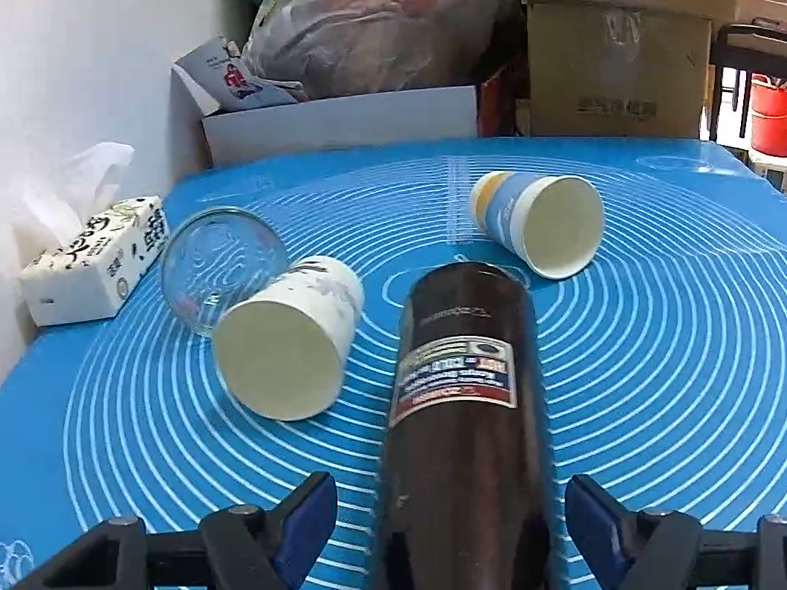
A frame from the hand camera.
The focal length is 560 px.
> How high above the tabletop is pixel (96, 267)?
5 cm
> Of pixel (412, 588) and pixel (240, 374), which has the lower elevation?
Pixel (240, 374)
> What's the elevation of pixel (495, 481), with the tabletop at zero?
7 cm
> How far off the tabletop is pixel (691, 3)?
18 cm
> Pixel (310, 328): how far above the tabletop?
5 cm
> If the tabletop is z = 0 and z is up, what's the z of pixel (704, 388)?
0 cm
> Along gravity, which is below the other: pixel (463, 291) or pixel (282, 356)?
Pixel (282, 356)
